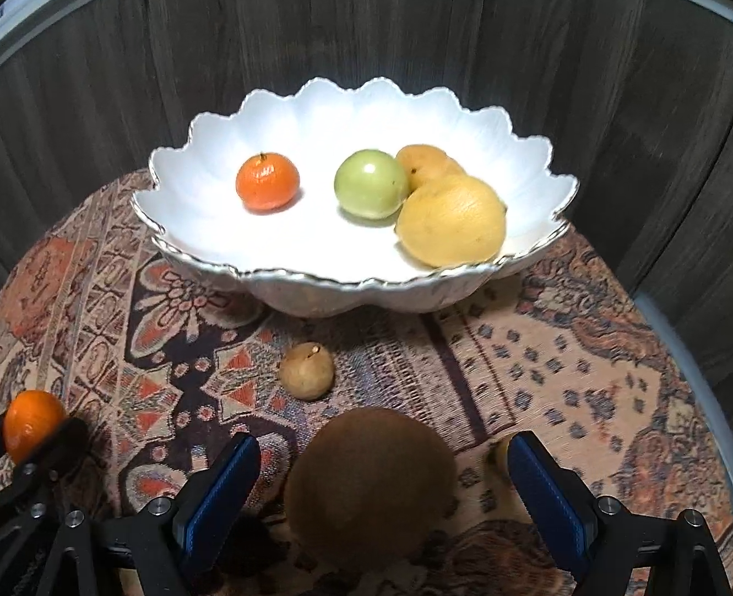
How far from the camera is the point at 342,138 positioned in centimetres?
29.2

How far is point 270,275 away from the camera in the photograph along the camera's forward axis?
112 mm

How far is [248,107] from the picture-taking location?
0.863 ft

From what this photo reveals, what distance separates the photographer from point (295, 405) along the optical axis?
155 mm

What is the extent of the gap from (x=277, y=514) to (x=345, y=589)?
0.142ft

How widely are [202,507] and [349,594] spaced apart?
0.08 meters

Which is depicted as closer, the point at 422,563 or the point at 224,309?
the point at 422,563

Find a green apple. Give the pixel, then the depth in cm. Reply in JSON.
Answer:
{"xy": [370, 184], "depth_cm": 20.2}

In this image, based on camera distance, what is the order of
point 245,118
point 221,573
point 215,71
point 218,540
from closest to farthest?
point 218,540 < point 221,573 < point 245,118 < point 215,71

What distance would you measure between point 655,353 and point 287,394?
0.24 meters

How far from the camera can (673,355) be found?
0.24 metres

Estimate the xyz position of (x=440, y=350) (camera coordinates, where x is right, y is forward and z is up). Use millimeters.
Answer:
(39, 174, -27)

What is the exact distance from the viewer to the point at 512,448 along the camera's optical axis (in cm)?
9.8

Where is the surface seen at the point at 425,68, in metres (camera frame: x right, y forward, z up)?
(0.082, 0.421, 0.348)

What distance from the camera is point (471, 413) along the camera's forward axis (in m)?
0.15

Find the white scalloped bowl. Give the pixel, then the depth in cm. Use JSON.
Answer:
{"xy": [324, 283], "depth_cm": 11.5}

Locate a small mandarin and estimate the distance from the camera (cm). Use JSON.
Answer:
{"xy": [267, 181], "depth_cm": 22.1}

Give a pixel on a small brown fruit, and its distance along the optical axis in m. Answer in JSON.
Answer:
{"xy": [305, 371], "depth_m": 0.144}

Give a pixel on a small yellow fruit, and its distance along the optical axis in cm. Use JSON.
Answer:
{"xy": [497, 454], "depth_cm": 13.0}

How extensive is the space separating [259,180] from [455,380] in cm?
18.2

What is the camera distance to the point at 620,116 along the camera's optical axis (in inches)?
9.10

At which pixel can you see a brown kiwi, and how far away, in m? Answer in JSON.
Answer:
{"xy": [370, 489], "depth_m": 0.090}

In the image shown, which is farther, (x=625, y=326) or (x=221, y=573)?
(x=625, y=326)
